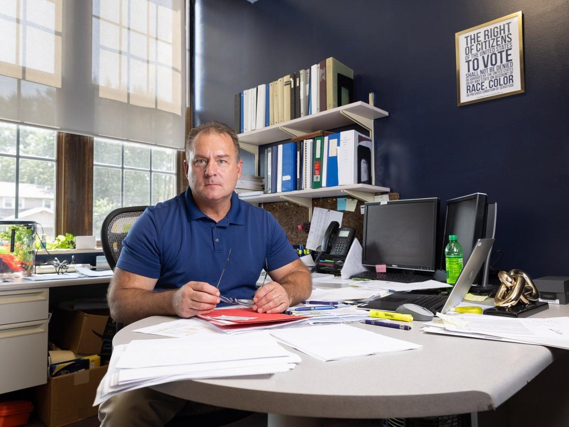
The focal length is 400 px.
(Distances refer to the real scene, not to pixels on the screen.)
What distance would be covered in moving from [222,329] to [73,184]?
250 cm

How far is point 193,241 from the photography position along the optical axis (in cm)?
136

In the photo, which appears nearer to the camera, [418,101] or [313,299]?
[313,299]

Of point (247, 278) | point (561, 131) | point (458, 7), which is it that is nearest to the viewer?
point (247, 278)

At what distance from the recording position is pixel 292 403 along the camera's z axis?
1.75ft

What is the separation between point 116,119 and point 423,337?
2942 mm

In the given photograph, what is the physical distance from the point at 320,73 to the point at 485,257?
4.80 feet

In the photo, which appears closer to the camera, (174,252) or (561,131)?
(174,252)

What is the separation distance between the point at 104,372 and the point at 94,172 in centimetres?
148

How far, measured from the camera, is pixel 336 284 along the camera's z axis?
5.76 feet

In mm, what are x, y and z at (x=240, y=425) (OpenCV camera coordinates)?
(-119, 577, 1095)

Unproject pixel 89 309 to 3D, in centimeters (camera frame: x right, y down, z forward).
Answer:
(-122, 60, 251)

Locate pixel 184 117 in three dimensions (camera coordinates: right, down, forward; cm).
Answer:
(-89, -85, 356)

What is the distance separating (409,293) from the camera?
4.53 feet

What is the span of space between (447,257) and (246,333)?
1061mm

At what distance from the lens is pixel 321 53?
264 centimetres

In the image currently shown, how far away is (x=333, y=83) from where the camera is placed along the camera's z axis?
2277 millimetres

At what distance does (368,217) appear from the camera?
2.21m

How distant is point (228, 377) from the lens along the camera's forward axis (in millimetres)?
599

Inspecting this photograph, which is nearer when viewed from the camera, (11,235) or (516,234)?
(516,234)

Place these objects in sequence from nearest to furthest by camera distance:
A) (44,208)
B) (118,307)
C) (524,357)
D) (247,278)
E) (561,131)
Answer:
(524,357), (118,307), (247,278), (561,131), (44,208)

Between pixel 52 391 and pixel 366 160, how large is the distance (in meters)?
2.04

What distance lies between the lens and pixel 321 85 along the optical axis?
2311mm
